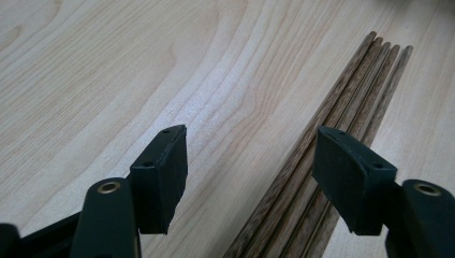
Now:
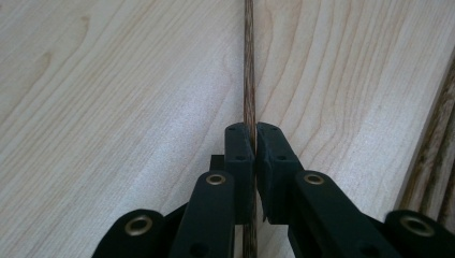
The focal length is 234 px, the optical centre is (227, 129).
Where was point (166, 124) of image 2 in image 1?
[113, 92]
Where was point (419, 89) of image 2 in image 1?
[329, 84]
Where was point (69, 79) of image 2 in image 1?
[34, 49]
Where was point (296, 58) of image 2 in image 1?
[232, 51]
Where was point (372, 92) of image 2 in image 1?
[291, 83]
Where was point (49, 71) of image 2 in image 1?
[18, 41]
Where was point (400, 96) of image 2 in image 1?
[313, 87]
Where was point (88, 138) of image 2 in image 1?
[43, 97]
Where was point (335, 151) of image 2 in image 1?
[251, 125]
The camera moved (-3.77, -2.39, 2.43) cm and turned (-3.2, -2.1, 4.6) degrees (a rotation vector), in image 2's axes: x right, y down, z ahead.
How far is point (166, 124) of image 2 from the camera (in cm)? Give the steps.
Same point in image 1: (113, 92)
Lens distortion: small
Without the rotation = (113, 92) rotated by (3.2, 2.1, -4.6) degrees = (119, 88)
Parallax in x = 119 - 166 = -47 px
Pixels from centre = 119 - 227 = -108 px
Depth = (focal length · move right - pixels from centre · move ahead) / parallax = (234 · (-3.77) - (-108) · 2.43) / (-47) = (-882.18 - (-262.44)) / (-47) = -619.74 / (-47) = 13.2 cm
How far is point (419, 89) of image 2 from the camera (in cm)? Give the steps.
Same point in image 1: (329, 84)
Lens distortion: small
Without the rotation = (329, 84) rotated by (3.2, 2.1, -4.6) degrees = (336, 61)
Parallax in x = 336 - 419 = -83 px
Pixels from centre = 336 - 227 = 109 px
Depth = (focal length · move right - pixels from centre · move ahead) / parallax = (234 · (-3.77) - 109 · 2.43) / (-83) = (-882.18 - 264.87) / (-83) = -1147.05 / (-83) = 13.8 cm
